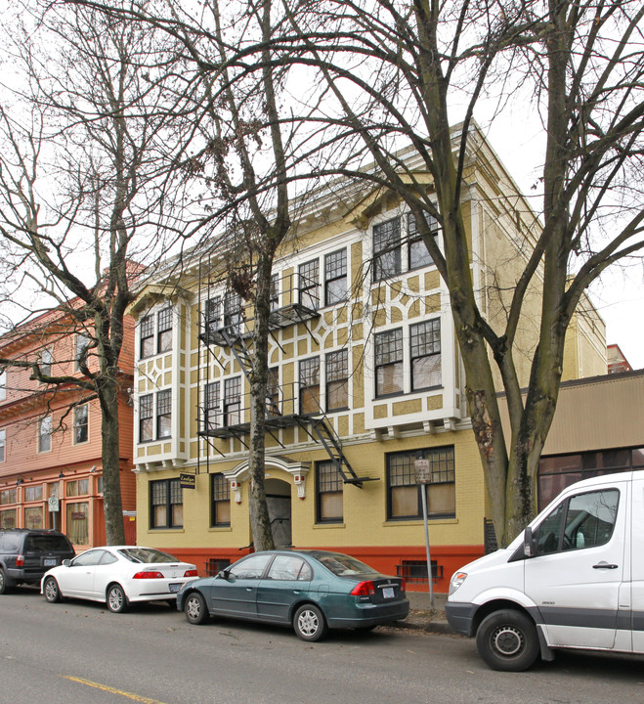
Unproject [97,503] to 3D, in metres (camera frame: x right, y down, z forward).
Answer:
(-8.99, 6.04, 29.28)

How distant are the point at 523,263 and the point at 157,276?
12.2m

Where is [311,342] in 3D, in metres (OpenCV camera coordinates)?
(-0.30, -0.26, 20.70)

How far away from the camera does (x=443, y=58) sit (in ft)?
32.8

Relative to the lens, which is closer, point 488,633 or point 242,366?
point 488,633

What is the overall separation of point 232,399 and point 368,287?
6279mm

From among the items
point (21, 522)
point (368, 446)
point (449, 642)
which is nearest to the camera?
point (449, 642)

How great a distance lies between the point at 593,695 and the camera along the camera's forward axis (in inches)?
292

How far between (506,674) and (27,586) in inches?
673

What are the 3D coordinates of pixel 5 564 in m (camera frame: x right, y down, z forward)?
(-8.18, 5.49, 18.92)

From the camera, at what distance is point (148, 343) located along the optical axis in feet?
86.5

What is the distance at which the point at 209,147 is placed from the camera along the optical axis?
417 inches

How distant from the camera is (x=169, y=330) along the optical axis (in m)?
25.3

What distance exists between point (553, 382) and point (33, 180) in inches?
711

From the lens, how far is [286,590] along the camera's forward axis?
37.3ft

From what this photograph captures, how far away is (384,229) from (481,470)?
6852mm

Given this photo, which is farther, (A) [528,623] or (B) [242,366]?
(B) [242,366]

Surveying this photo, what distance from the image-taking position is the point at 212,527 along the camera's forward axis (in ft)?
74.9

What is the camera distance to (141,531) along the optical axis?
2547 cm

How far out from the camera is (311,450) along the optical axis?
20.1 metres

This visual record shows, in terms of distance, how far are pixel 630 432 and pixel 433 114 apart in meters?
7.65

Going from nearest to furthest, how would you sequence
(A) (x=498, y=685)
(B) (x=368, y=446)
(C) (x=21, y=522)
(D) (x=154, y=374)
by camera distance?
1. (A) (x=498, y=685)
2. (B) (x=368, y=446)
3. (D) (x=154, y=374)
4. (C) (x=21, y=522)

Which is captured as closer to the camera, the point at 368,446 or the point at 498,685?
the point at 498,685
